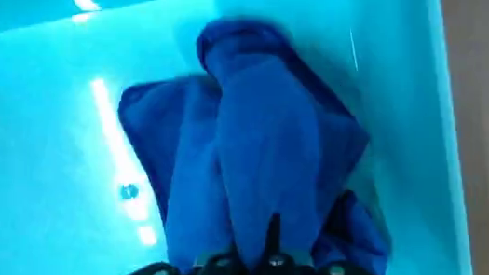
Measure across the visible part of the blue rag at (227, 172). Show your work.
Actual span: about 12.5 cm
Edges: (156, 198), (359, 127)
Span in the image = sqrt((359 - 156)^2 + (198 - 127)^2) = 215 px
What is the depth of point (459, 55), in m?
0.217
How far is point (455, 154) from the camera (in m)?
0.138
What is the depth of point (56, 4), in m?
0.184
